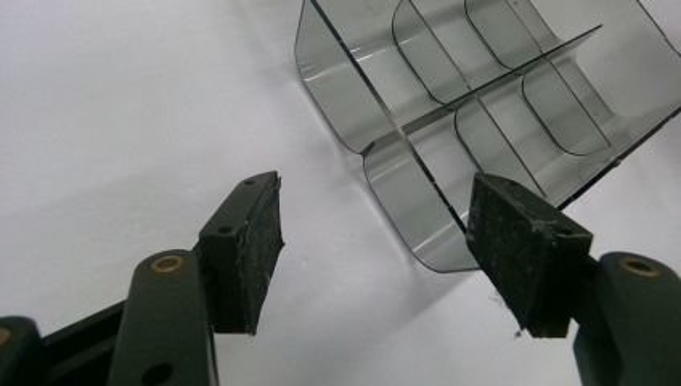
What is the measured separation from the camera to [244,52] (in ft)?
0.55

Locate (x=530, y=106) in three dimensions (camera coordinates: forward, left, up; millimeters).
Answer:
(203, -111, 51)

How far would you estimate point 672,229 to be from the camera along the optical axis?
0.696 ft

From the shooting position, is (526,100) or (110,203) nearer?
(110,203)

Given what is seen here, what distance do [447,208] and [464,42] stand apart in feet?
0.44

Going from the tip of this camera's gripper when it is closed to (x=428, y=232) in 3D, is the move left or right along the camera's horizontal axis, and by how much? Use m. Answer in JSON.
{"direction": "right", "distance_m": 0.024}

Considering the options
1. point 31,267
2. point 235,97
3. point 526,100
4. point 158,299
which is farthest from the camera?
point 526,100

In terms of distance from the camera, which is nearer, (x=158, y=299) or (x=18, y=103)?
(x=158, y=299)

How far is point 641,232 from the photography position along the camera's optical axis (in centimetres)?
20.4

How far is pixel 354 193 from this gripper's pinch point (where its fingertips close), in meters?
0.05

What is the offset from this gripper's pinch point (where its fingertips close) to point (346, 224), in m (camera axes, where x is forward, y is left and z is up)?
(0.042, 0.007, -0.012)

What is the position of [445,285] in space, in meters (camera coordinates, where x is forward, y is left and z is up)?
(0.159, -0.048, -0.042)

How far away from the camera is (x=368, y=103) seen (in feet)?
0.42

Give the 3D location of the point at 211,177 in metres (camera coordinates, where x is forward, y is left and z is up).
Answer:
(0.145, 0.054, 0.006)

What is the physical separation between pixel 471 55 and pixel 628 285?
6.86 inches

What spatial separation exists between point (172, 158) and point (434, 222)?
0.11 metres

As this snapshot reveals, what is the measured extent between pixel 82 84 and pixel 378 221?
137 mm

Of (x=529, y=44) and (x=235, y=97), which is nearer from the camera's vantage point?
(x=235, y=97)

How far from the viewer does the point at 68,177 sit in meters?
0.13

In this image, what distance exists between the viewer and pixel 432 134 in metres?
0.18

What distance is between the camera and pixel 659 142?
23.3 cm

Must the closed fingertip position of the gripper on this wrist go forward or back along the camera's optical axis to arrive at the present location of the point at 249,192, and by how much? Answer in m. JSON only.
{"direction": "back", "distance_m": 0.024}

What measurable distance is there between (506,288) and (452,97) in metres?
0.13

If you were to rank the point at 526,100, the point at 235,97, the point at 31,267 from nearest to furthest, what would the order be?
the point at 31,267, the point at 235,97, the point at 526,100

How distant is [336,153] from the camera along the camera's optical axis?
162 mm

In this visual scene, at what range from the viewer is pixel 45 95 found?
0.453 feet

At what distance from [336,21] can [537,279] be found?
5.74 inches
